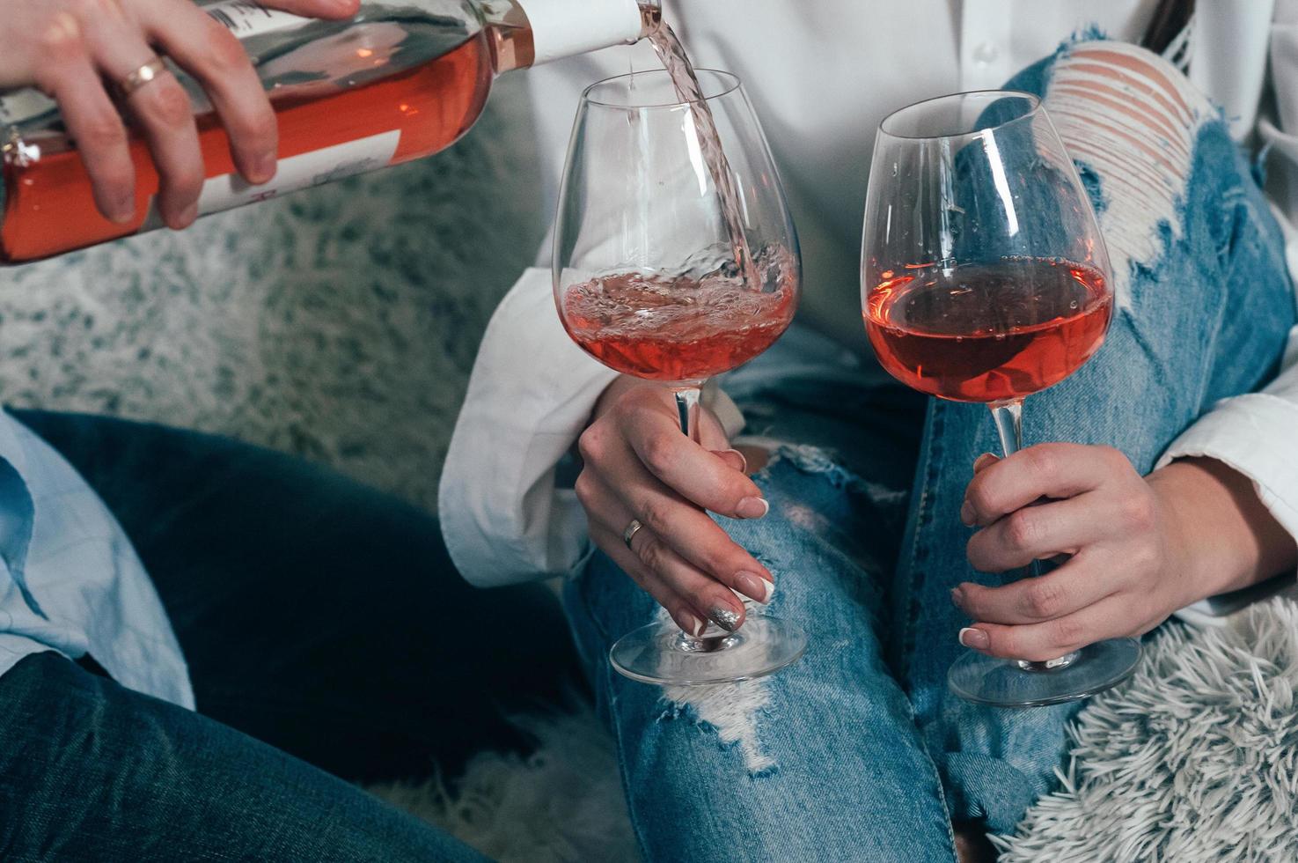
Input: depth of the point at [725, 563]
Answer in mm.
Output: 716
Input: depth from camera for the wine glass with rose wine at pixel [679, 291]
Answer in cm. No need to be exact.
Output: 71
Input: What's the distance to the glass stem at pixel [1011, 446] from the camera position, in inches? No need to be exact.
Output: 28
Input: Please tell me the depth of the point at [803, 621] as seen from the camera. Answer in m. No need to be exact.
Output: 0.79
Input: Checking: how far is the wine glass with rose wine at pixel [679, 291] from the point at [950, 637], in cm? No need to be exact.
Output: 18
